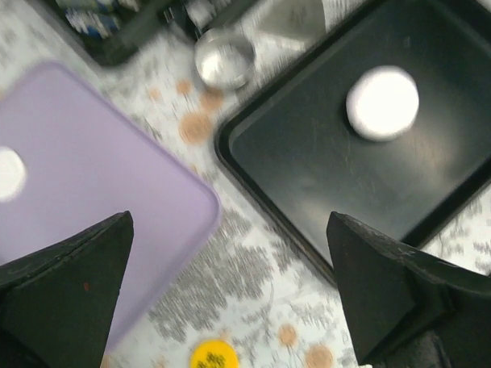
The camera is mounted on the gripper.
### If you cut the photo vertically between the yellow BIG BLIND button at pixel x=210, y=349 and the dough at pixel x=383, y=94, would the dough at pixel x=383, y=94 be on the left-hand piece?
no

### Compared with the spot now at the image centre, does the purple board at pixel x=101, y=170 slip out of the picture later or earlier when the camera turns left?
later

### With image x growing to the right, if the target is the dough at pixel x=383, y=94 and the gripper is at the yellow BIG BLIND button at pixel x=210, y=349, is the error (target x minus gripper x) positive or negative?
positive

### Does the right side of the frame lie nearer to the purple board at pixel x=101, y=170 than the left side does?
no

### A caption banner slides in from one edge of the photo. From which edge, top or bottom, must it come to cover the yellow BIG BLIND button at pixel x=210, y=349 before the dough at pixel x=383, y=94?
bottom

